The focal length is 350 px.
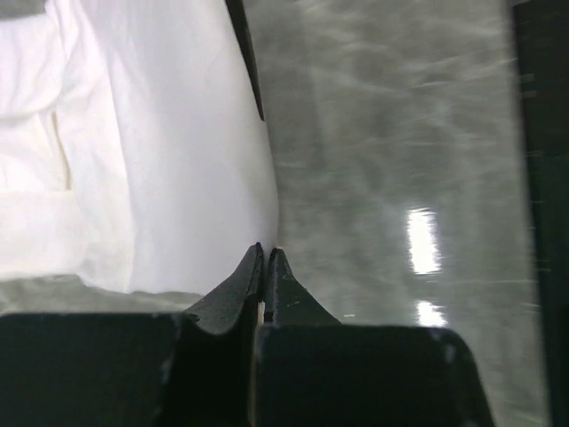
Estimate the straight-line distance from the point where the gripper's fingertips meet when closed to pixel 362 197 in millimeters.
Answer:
128

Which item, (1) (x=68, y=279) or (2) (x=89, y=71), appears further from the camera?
(1) (x=68, y=279)

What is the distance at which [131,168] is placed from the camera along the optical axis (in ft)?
0.889

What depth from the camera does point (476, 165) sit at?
0.243 metres

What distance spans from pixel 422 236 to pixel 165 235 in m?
0.193

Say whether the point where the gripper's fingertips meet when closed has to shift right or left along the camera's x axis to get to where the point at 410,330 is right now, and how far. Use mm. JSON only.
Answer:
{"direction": "right", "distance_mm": 18}

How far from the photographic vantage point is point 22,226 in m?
0.292

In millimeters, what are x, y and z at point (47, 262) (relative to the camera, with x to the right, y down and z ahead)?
(-200, 40, 292)

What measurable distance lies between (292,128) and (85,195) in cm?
17.5

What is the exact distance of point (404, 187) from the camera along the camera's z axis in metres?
0.251

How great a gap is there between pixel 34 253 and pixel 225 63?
0.226 meters

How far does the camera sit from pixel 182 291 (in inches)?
10.82

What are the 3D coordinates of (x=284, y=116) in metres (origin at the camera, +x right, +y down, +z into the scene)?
(0.001, -0.074, 0.261)

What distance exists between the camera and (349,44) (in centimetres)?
25.2

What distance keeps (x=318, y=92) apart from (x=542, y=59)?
15.2 cm

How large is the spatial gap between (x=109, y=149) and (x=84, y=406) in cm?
28.0

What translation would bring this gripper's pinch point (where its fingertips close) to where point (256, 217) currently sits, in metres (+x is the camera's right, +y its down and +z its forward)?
(-0.012, -0.016, 0.090)

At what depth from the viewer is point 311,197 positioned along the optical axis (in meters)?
0.261

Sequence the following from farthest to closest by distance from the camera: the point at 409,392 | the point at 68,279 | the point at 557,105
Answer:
1. the point at 68,279
2. the point at 557,105
3. the point at 409,392

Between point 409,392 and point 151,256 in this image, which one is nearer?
point 409,392

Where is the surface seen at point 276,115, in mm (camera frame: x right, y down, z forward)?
(-5, -76, 262)

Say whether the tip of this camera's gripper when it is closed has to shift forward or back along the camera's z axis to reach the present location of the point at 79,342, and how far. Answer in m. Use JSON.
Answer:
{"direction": "back", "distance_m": 0.117}

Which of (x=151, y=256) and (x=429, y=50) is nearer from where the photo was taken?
(x=429, y=50)

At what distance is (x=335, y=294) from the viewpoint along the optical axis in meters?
0.261

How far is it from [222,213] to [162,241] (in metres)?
0.060

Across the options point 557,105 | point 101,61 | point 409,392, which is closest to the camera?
point 409,392

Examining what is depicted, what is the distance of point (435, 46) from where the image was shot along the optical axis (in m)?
0.244
